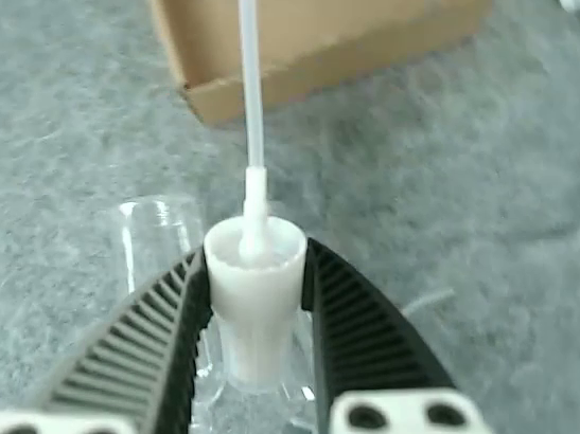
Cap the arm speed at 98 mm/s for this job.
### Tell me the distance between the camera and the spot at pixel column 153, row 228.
~10.1 inches

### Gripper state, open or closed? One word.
Closed

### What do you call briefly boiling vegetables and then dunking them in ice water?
Blanching

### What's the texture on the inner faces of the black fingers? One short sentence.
They have a row of parallel ridges.

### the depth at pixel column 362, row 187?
~10.1 inches

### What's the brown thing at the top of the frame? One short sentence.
It's a cardboard box.

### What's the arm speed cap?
98 mm/s

